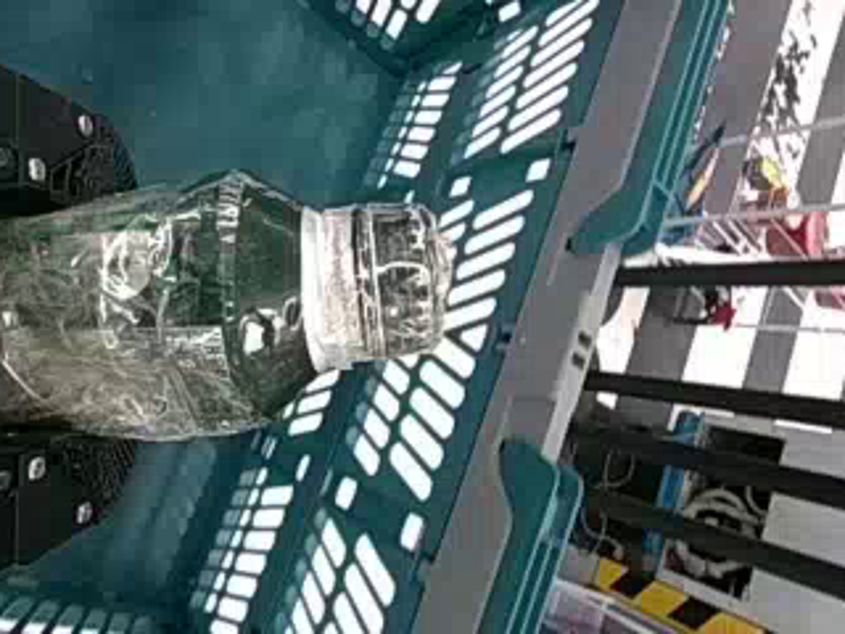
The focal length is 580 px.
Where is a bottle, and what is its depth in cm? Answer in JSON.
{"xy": [138, 315], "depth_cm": 13.4}
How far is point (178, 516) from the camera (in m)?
0.371
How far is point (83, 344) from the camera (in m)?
0.138
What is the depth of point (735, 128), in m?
1.899
